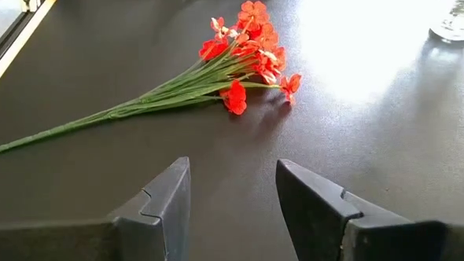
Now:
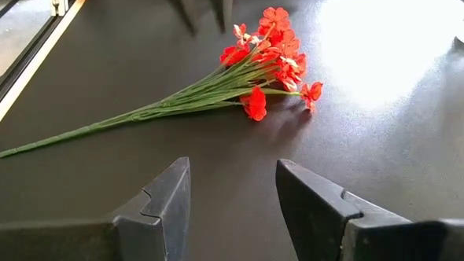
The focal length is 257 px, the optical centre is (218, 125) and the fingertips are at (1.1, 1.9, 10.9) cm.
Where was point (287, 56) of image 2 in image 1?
[266, 50]
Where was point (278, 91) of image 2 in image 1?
[258, 84]
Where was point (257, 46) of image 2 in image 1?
[236, 40]
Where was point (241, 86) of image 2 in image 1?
[220, 80]
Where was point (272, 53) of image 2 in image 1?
[251, 46]
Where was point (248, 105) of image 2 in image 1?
[228, 99]
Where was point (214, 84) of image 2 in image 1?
[193, 79]
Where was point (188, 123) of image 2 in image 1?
[168, 118]
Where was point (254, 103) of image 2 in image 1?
[234, 97]
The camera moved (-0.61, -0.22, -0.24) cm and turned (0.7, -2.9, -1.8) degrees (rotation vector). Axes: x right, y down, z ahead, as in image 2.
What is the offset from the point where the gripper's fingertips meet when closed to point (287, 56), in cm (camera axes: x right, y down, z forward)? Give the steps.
Match in image 1: (266, 50)
Lens distortion: small
Without the rotation = (266, 50) rotated by (-0.7, 2.9, 1.8) degrees = (282, 54)
Shift in x = 282 - 287 = -5 px, too small to triangulate
Estimated depth ≈ 25.6 cm
Right of the camera = (x - centre x) × depth / focal length = (287 - 218) × 25.6 / 257 = 6.9 cm
Down from the camera = (y - centre y) × depth / focal length = (56 - 125) × 25.6 / 257 = -6.9 cm
From the fingertips = (right, down, depth) - fingertips = (6.9, -6.9, 25.6) - (1.1, 1.9, 10.9) = (5.8, -8.8, 14.7) cm
Is that point where the fingertips would close? no
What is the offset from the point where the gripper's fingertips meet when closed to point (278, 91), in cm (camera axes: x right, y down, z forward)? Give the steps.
Match in image 1: (258, 84)
Lens distortion: small
Without the rotation = (258, 84) rotated by (-0.7, 2.9, 1.8) degrees = (273, 88)
Shift in x = 273 - 278 = -5 px, too small to triangulate
Estimated depth ≈ 27.7 cm
Right of the camera = (x - centre x) × depth / focal length = (278 - 218) × 27.7 / 257 = 6.5 cm
Down from the camera = (y - centre y) × depth / focal length = (91 - 125) × 27.7 / 257 = -3.7 cm
From the fingertips = (right, down, depth) - fingertips = (6.5, -3.7, 27.7) - (1.1, 1.9, 10.9) = (5.4, -5.6, 16.8) cm
Is that point where the fingertips would close? no
